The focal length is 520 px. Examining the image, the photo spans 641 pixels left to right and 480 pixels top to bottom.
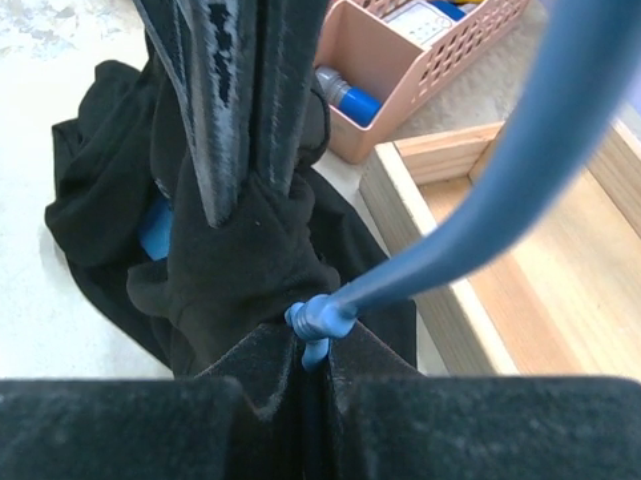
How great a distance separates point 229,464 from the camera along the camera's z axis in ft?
0.12

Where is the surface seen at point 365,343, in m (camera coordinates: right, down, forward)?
(0.008, 0.019, 0.094)

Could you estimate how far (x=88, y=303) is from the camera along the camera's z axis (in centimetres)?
34.1

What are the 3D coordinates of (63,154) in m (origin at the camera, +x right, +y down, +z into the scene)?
(-0.197, -0.065, 0.394)

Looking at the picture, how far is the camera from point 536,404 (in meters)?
0.03

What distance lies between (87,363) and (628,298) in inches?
15.72

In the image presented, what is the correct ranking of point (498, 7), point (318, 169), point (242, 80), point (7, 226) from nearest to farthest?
point (242, 80) → point (7, 226) → point (318, 169) → point (498, 7)

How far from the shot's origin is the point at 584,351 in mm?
382

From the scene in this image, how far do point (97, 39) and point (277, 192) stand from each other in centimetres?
45.0

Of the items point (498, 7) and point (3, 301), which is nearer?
point (3, 301)

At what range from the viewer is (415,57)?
404 mm

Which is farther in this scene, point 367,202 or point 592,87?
point 367,202

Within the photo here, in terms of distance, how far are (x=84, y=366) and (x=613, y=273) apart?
0.40m

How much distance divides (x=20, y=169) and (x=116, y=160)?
117 mm

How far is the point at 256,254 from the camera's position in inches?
4.68

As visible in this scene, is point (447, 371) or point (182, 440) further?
point (447, 371)

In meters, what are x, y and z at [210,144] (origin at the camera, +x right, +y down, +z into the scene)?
(-0.019, -0.017, 0.091)

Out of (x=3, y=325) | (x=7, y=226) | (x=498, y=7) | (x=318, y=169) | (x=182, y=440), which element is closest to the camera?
(x=182, y=440)

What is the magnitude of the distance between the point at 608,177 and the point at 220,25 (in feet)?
1.55

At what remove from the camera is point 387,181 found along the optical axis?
14.92 inches

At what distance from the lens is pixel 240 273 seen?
0.12m

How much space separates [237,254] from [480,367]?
0.25 metres

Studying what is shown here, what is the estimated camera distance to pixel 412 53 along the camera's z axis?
0.40 metres
